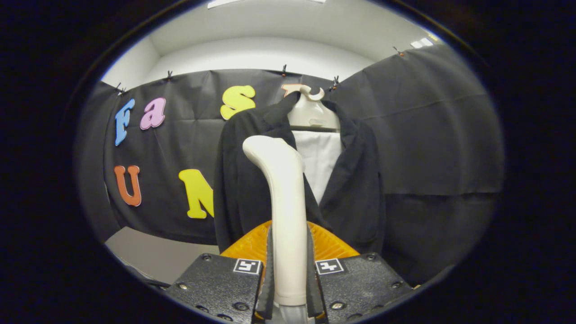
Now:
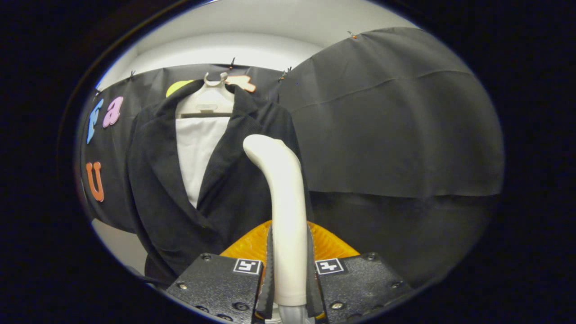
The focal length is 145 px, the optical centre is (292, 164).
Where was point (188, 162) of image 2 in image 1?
[310, 172]
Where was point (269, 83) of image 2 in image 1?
hidden
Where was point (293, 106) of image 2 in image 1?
[351, 116]
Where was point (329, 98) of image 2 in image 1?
[387, 113]
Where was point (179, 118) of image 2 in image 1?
[293, 130]
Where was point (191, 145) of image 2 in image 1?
[311, 157]
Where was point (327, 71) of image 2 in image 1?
[382, 86]
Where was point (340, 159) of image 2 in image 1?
[400, 167]
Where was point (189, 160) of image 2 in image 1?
[311, 171]
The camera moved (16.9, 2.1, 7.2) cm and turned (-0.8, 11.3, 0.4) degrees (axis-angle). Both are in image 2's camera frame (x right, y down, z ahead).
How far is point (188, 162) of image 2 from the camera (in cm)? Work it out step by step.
Same point in image 1: (310, 172)
Lens distortion: too large to triangulate
Depth ≈ 21.5 cm
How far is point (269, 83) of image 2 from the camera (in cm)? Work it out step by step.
Same point in image 1: hidden, so can't triangulate
Depth ≈ 77.0 cm
